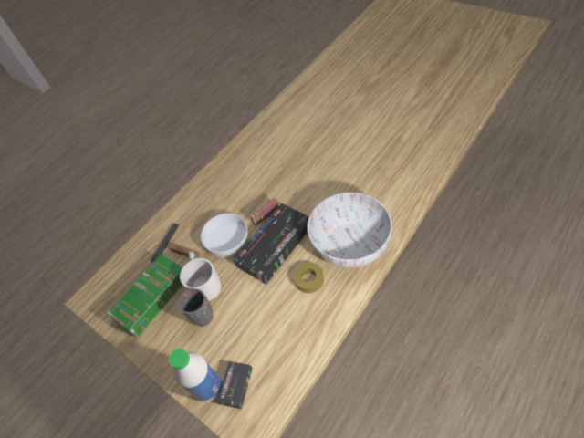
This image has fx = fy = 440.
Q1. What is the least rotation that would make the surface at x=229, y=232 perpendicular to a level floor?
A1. 90 deg.

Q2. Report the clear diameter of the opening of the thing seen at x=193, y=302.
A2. 48 millimetres.

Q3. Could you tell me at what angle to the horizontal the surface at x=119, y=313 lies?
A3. 0 deg.

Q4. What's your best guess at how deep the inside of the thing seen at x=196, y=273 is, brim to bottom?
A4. 60 millimetres.

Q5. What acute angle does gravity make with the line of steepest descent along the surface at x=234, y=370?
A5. 90 deg.

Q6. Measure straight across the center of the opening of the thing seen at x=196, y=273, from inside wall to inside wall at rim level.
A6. 65 millimetres.

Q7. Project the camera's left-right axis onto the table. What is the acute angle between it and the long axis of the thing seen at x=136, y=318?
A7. 56 deg.

